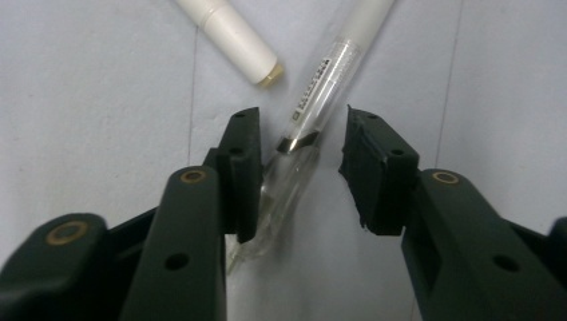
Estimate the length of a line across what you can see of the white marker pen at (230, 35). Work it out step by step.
Actual size ≈ 1.3 cm
Endpoints: (218, 47), (245, 22)
Size in the image = √((245 − 218)² + (47 − 22)²) = 37 px
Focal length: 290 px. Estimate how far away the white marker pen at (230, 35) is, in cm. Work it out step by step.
Distance from the camera = focal length × actual size ÷ size in the image = 290 × 1.3 ÷ 37 = 10.2 cm
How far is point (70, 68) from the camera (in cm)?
11.0
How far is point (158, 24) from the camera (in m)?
0.106
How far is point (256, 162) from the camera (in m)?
0.083
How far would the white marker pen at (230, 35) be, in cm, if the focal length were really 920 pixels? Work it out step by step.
Distance from the camera = focal length × actual size ÷ size in the image = 920 × 1.3 ÷ 37 = 32.3 cm
